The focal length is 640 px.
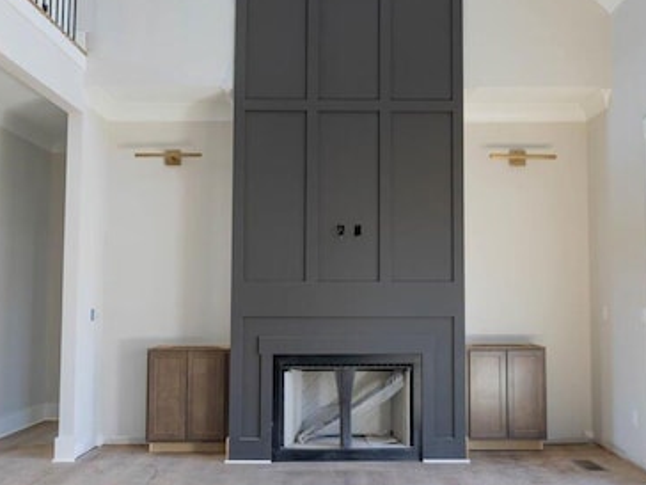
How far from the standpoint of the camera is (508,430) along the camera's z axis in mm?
5091

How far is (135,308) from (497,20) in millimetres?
3869

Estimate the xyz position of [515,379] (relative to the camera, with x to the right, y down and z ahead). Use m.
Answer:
(1.56, 1.11, 5.11)

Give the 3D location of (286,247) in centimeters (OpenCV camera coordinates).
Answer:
(-28, 5, 500)

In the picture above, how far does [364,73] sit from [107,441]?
12.3 ft

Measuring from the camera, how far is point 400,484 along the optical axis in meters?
4.21

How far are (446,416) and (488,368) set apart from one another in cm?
57

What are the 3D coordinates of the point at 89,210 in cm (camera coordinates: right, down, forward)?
(-190, -26, 533)

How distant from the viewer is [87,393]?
5.27 meters

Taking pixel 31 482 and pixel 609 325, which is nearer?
pixel 31 482

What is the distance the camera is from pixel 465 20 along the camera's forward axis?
519 centimetres

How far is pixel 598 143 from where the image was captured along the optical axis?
537cm

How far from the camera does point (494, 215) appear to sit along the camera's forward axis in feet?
18.4

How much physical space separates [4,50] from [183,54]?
1.43 m

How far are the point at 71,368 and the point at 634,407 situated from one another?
4263 mm

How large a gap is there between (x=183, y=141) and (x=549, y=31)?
3.21 m

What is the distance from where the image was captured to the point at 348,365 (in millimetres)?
4933

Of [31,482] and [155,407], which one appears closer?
[31,482]

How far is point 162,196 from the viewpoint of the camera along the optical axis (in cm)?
572

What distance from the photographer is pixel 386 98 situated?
5069 millimetres
